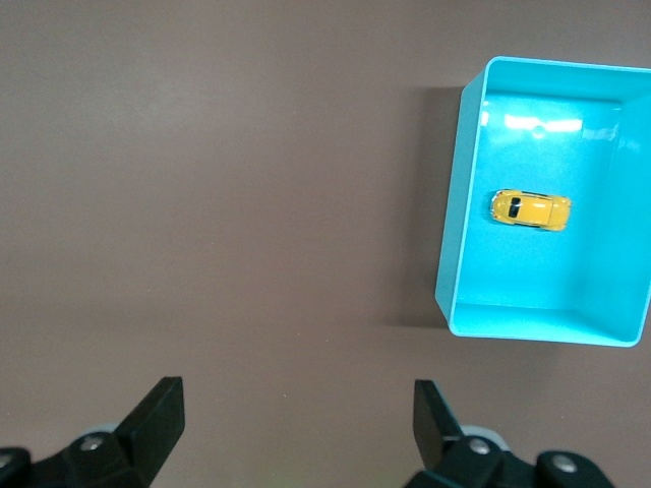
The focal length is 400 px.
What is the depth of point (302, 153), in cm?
53.5
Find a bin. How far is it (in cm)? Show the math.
Position in the image: (460, 203)
Opposite edges: (540, 339), (558, 61)
Span in the image = sqrt((558 - 540)^2 + (339 - 61)^2) = 279 px
Real span: about 31.9 cm
Distance from the camera = focal length * real span / span in the image = 400 * 31.9 / 279 = 45.7 cm
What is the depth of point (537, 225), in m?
0.528
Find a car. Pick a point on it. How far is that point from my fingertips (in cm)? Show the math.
Where the fingertips would meet: at (302, 388), depth: about 16.4 cm
Car: at (529, 208), depth: about 51.7 cm
Forward = object depth - fingertip depth = 51.7 - 16.4 = 35.3 cm
Right of the fingertips: about 27.7 cm
Down from the fingertips: about -10.8 cm
Total distance = sqrt(forward^2 + right^2 + down^2) = sqrt(35.3^2 + 27.7^2 + (-10.8)^2) = 46.2 cm
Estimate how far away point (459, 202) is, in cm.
47.8
